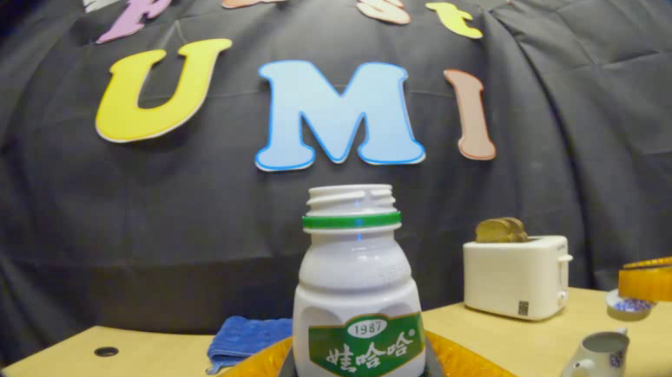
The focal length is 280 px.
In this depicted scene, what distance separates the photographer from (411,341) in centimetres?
8.8

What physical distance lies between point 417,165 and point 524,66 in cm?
75.0

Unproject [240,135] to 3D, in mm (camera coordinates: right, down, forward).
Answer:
(-199, -128, 550)

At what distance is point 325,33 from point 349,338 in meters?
0.792

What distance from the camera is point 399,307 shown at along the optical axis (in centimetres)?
8.8

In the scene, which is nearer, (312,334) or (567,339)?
(312,334)

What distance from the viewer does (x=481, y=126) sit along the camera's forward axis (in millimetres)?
703

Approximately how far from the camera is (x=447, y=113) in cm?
67.9

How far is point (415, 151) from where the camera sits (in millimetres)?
616

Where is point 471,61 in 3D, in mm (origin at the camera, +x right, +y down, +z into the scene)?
(438, -499, 766)

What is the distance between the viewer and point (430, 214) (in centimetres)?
60.9

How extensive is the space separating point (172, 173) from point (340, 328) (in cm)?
55.3

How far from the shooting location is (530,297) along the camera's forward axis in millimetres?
367

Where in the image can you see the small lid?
(629, 303)

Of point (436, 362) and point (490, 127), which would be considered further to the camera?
point (490, 127)

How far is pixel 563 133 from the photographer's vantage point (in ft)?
2.296

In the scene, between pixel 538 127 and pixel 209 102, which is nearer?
pixel 209 102

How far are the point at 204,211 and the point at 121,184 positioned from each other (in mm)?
223

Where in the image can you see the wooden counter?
(146, 366)
